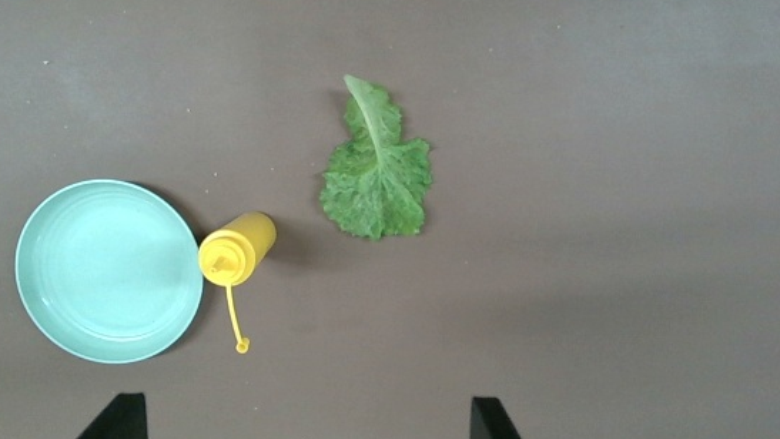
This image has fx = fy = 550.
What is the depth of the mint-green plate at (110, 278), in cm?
59.5
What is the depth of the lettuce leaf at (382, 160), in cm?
57.4
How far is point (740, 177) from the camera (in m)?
0.582
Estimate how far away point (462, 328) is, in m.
0.606
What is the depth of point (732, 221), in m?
0.588
